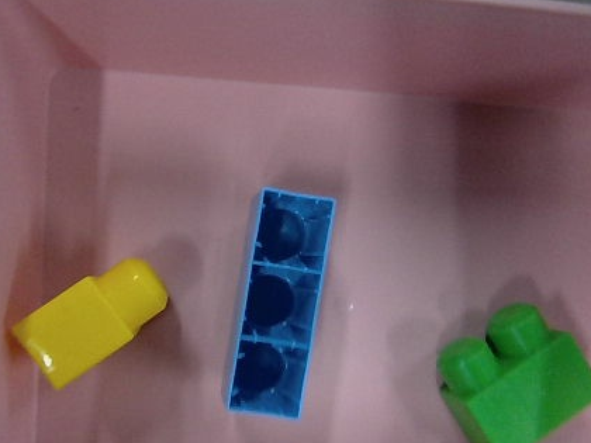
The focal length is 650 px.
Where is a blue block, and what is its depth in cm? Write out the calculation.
Position in the image: (291, 231)
Opposite edges: (262, 412), (297, 194)
Apparent span = √((297 - 262)² + (412 - 194)²) = 221 px
Real span ≈ 9.5 cm
Depth = focal length · real span / apparent span = 650 · 9.5 / 221 = 27.9 cm
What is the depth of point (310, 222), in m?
0.29
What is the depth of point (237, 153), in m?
0.33
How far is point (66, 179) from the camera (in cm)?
31.8
